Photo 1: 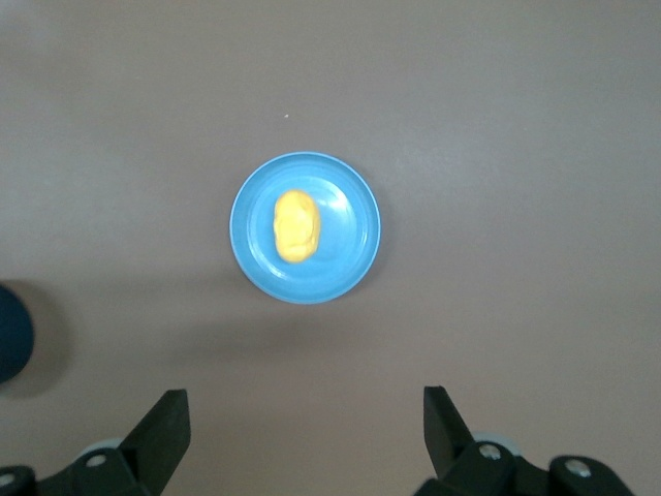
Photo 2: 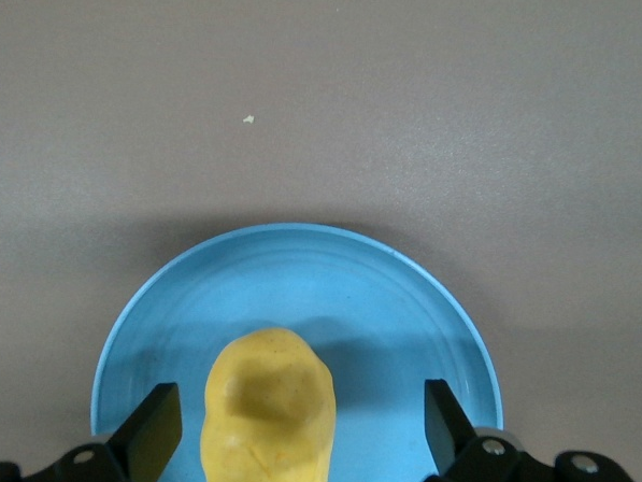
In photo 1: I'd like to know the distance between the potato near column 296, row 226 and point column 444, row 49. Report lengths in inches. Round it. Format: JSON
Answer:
{"result_in": 12}
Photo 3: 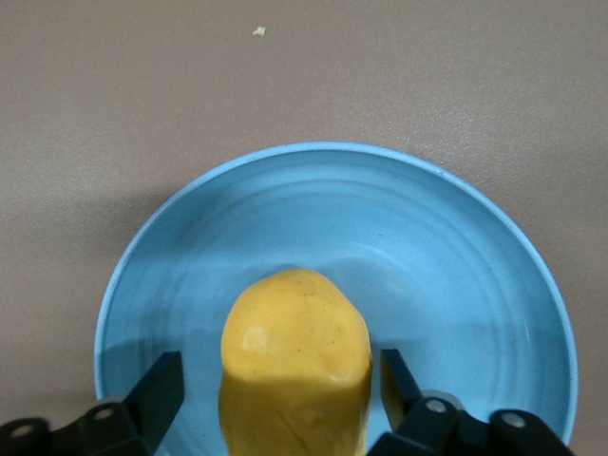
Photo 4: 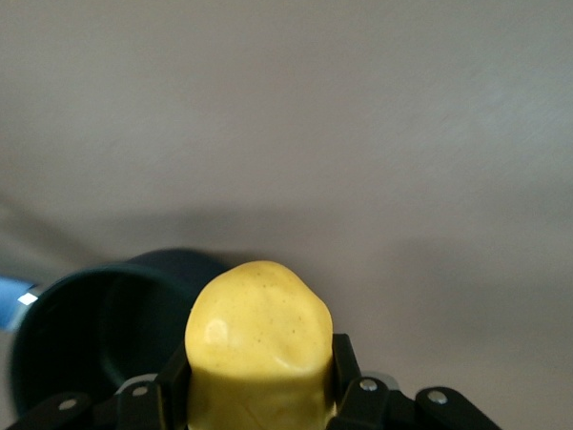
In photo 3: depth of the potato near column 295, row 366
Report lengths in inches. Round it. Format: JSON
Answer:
{"result_in": 5}
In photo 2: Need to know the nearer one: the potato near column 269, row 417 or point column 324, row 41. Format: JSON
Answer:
{"result": "potato near column 269, row 417"}
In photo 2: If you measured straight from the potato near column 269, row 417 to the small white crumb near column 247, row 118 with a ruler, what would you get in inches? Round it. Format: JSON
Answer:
{"result_in": 6}
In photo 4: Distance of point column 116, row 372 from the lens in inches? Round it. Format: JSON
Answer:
{"result_in": 12}
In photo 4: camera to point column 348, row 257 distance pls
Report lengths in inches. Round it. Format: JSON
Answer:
{"result_in": 11}
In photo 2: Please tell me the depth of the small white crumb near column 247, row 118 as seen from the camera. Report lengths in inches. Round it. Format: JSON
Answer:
{"result_in": 8}
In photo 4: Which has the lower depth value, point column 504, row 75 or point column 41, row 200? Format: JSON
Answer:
{"result": "point column 504, row 75"}
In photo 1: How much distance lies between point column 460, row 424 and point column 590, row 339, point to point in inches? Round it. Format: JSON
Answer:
{"result_in": 21}
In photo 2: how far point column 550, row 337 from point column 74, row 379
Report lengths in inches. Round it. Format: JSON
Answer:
{"result_in": 10}
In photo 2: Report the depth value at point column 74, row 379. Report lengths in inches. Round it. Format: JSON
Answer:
{"result_in": 9}
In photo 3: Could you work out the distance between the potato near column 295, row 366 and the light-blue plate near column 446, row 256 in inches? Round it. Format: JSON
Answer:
{"result_in": 3}
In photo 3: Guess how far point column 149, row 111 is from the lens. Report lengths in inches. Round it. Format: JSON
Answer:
{"result_in": 7}
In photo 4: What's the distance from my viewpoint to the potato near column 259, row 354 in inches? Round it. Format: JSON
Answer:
{"result_in": 5}
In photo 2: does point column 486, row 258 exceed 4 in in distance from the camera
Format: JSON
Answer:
{"result": true}
